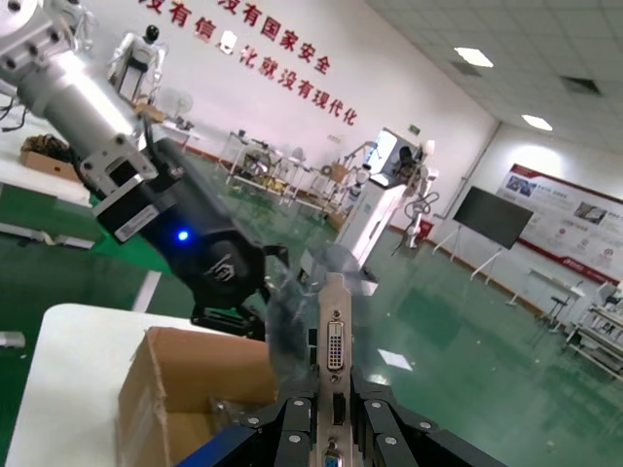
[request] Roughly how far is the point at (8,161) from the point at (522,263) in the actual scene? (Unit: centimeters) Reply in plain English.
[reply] The direct distance between the point at (8,161) and the point at (522,263) works out to 675 centimeters.
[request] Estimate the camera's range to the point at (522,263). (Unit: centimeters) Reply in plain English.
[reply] The point at (522,263) has a depth from the camera of 627 centimeters.
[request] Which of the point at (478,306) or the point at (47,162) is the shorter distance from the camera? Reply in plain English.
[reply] Between the point at (478,306) and the point at (47,162), the one that comes first in depth is the point at (47,162).
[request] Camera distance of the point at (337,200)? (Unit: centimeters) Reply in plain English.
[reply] The point at (337,200) appears at a camera distance of 641 centimeters.
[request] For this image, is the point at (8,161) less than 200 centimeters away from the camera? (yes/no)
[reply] yes
